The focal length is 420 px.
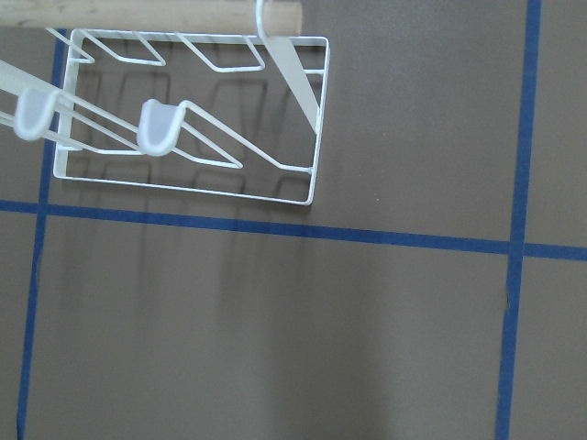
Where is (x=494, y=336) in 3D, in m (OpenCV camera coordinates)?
(0.147, 0.087, 0.311)

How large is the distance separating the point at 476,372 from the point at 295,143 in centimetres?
22.2

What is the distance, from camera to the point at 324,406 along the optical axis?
33.2cm

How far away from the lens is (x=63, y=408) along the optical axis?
0.37 m

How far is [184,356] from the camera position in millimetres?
355

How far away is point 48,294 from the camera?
381 mm

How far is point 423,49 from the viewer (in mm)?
328

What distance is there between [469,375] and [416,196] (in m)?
0.14

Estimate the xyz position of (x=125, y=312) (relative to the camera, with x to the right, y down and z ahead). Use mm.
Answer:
(-146, 81, 366)

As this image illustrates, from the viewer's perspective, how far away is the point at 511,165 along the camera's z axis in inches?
12.34

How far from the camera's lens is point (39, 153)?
38.8 cm

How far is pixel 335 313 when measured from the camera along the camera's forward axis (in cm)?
33.3

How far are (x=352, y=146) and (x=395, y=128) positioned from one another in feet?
0.12

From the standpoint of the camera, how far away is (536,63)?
1.026 feet

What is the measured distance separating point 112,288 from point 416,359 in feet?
0.85

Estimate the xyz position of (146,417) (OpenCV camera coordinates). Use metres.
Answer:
(-0.126, 0.169, 0.359)

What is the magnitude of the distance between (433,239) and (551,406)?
144 millimetres

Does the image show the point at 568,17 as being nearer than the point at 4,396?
Yes

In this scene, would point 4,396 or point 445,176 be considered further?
point 4,396

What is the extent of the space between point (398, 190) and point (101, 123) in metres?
0.26
